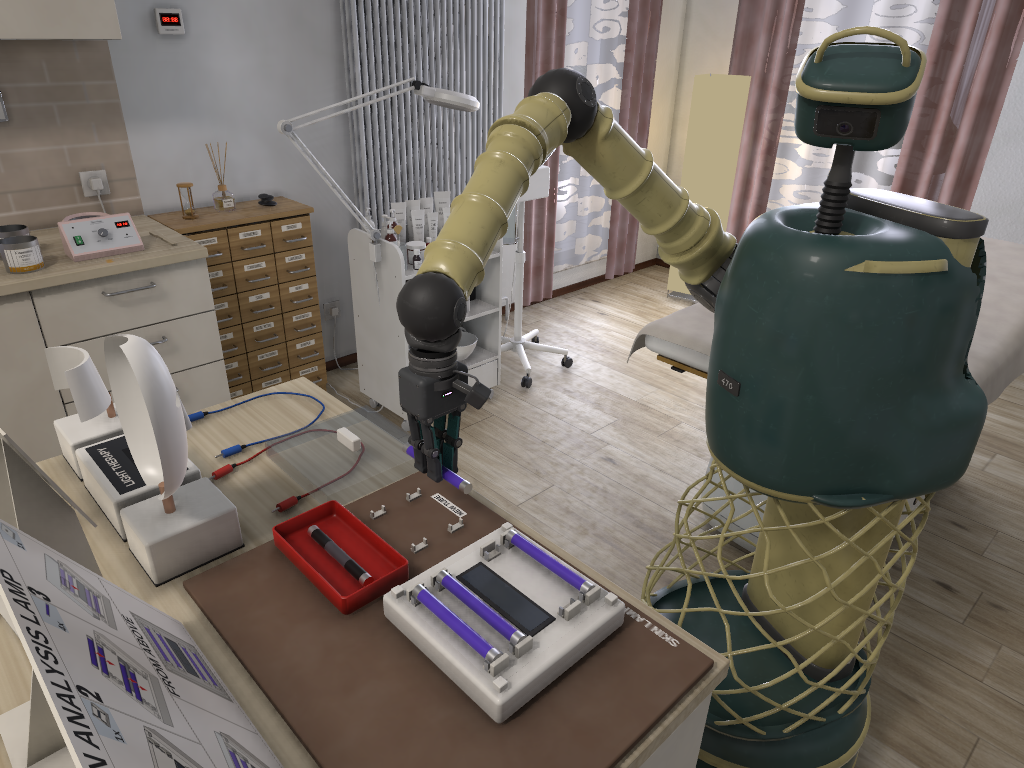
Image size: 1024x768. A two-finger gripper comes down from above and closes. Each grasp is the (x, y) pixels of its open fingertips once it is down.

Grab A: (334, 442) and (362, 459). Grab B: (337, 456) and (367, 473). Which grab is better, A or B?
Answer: A

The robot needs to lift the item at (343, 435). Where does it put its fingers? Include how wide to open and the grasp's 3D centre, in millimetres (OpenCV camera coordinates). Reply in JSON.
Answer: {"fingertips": [[333, 441], [367, 460]], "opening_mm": 88, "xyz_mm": [-269, 110, 1175]}

